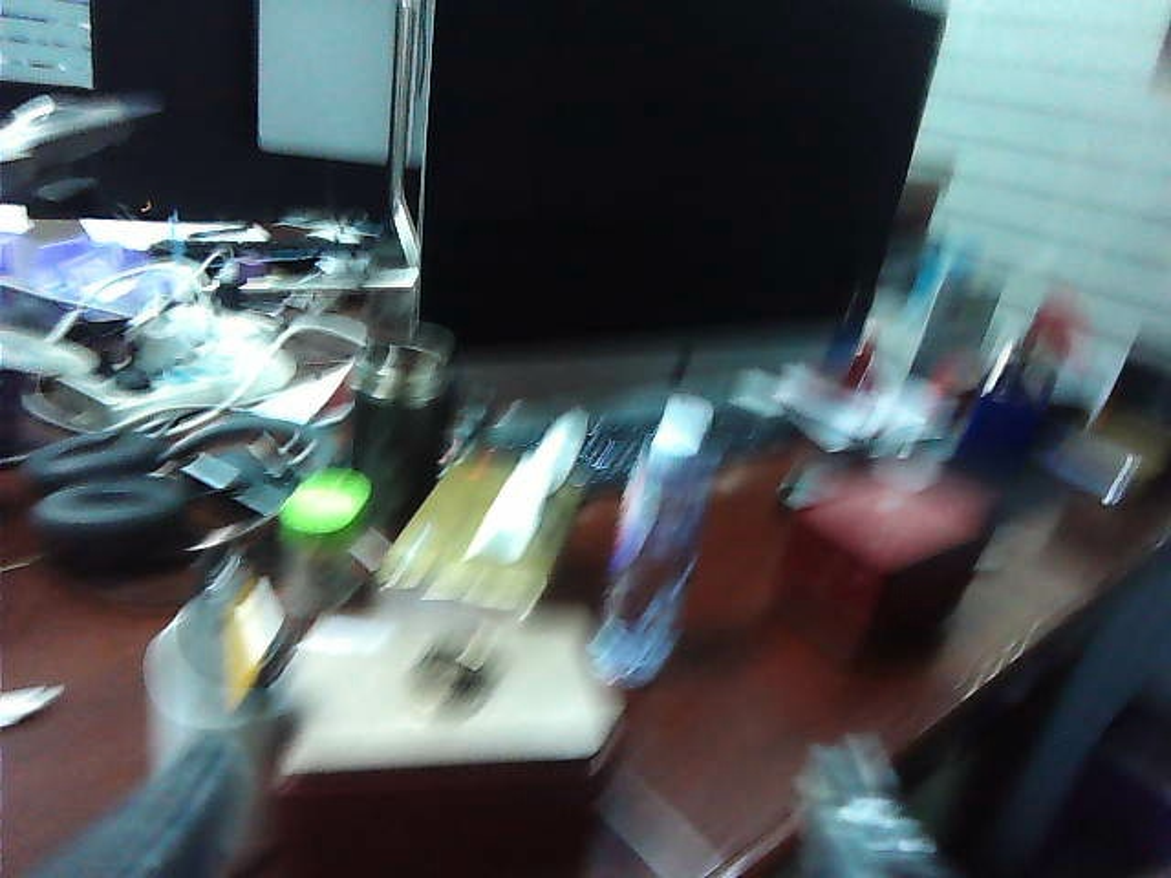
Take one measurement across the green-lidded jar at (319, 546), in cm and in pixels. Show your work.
Physical span ≈ 10.6 cm
Endpoints: (311, 614), (329, 469)
Span in pixels = √((329 - 311)² + (614 - 469)²) = 146 px
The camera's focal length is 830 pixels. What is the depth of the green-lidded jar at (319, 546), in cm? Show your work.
Distance from the camera = focal length × physical span / span in pixels = 830 × 10.6 / 146 = 60.3 cm
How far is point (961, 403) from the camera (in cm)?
124.2
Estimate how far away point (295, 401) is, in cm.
89.8
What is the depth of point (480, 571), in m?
0.526
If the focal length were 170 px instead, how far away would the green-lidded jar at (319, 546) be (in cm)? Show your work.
Distance from the camera = focal length × physical span / span in pixels = 170 × 10.6 / 146 = 12.3 cm
